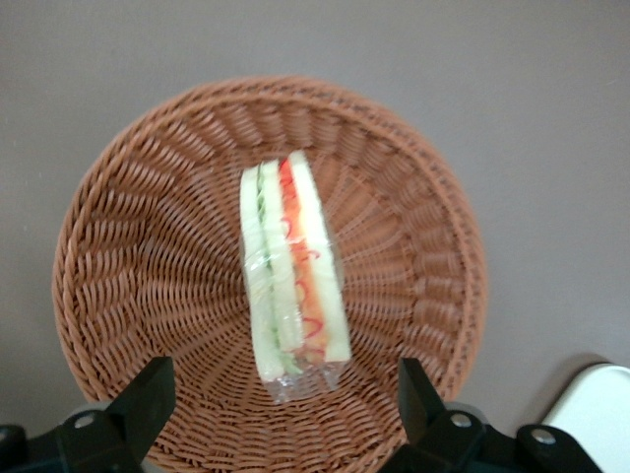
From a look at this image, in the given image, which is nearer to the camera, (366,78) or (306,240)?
(306,240)

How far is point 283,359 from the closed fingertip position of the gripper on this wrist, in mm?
28

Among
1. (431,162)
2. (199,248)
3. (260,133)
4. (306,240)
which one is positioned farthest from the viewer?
(199,248)

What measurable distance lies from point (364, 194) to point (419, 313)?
103mm

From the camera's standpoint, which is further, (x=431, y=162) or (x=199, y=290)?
(x=199, y=290)

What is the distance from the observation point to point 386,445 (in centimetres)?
27.5

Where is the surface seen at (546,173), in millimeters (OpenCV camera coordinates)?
(189, -56, 313)

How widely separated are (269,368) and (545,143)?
281 mm

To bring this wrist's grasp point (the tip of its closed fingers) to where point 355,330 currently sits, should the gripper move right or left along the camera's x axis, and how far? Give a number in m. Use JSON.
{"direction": "right", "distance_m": 0.042}

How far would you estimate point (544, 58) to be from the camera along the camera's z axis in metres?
0.302

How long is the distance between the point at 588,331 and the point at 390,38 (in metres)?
0.298

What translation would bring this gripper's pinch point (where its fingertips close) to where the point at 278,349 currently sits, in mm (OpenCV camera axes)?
(-8, 2, 28)

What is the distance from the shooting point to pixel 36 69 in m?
0.287

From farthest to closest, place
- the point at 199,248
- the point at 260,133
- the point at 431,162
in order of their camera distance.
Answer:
the point at 199,248, the point at 260,133, the point at 431,162

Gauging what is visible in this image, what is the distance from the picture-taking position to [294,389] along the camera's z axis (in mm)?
306

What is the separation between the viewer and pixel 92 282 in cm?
26.7

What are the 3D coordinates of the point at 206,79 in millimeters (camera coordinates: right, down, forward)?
(-86, -125, 293)

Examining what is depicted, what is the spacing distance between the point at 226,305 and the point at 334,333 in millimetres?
132

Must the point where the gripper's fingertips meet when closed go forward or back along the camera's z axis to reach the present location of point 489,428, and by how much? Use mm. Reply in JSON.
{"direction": "back", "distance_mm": 57}

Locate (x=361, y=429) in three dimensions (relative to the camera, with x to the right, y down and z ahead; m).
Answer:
(0.034, 0.143, 0.291)

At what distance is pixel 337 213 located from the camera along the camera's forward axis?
29.4 centimetres

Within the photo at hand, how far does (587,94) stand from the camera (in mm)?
306

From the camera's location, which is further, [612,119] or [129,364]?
[612,119]

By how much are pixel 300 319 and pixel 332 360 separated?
2.6 centimetres

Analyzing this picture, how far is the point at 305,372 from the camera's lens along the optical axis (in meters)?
0.197

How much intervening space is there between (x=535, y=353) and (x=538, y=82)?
227 mm

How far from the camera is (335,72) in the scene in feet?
0.973
